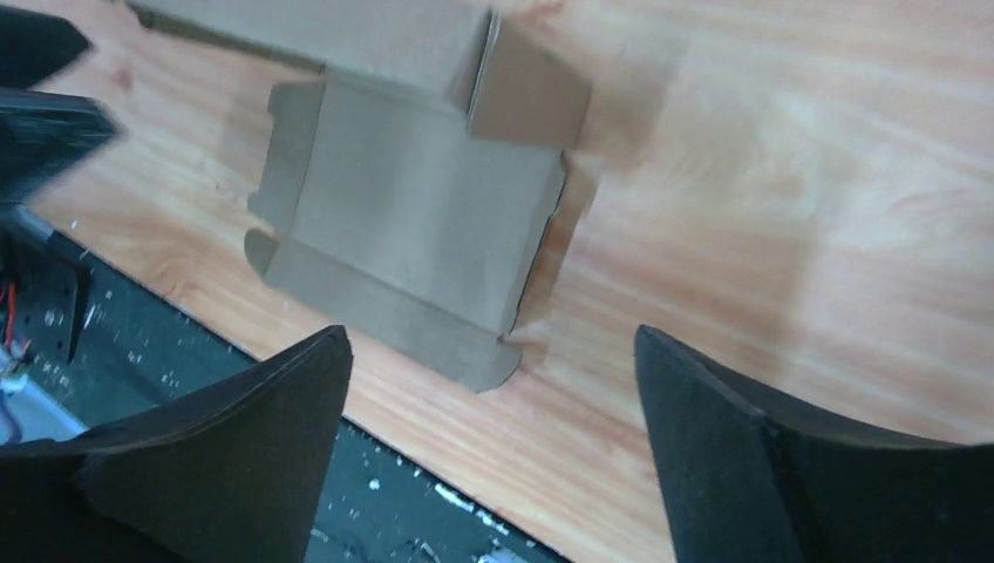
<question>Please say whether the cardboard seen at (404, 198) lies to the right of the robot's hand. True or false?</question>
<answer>False.</answer>
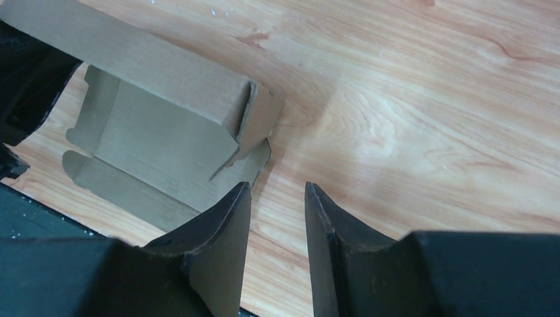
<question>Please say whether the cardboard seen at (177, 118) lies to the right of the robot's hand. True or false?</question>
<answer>False.</answer>
